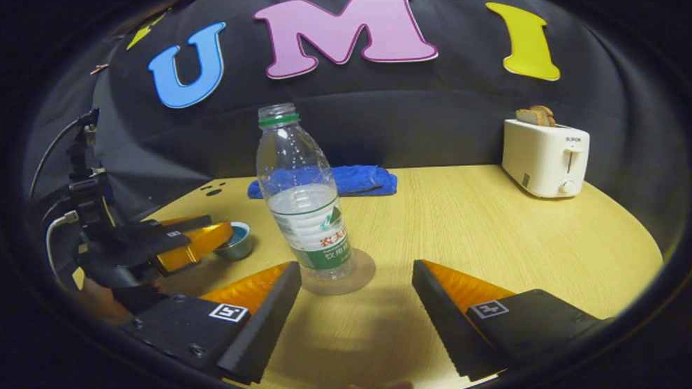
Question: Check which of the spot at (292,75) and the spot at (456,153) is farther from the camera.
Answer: spot at (456,153)

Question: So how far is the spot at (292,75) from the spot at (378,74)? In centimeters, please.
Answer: 20.1

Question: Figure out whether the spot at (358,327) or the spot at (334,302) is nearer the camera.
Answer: spot at (358,327)

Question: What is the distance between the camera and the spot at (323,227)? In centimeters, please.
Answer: 20.6

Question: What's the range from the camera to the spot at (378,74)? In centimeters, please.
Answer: 44.1

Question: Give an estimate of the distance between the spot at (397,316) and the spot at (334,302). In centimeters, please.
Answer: 7.3

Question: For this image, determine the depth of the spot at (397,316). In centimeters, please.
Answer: 19.3

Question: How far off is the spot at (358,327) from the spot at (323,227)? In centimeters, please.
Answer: 12.4

